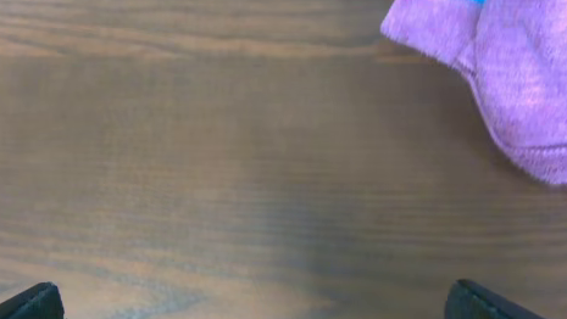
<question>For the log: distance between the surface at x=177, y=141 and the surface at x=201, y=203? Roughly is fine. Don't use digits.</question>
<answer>five centimetres</answer>
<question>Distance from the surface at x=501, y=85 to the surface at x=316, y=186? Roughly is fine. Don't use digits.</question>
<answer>thirteen centimetres</answer>
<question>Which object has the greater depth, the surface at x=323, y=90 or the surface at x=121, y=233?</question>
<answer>the surface at x=323, y=90</answer>
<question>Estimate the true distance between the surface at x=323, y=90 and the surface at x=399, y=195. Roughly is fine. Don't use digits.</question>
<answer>nine centimetres</answer>
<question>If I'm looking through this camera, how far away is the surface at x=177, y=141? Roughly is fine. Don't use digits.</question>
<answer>twenty-seven centimetres</answer>
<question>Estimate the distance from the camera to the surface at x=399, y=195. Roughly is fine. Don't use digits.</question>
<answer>twenty-six centimetres</answer>
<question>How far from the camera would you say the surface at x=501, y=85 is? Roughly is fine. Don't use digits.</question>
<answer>twenty-five centimetres</answer>
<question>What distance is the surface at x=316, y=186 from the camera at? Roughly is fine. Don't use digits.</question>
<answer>twenty-six centimetres</answer>
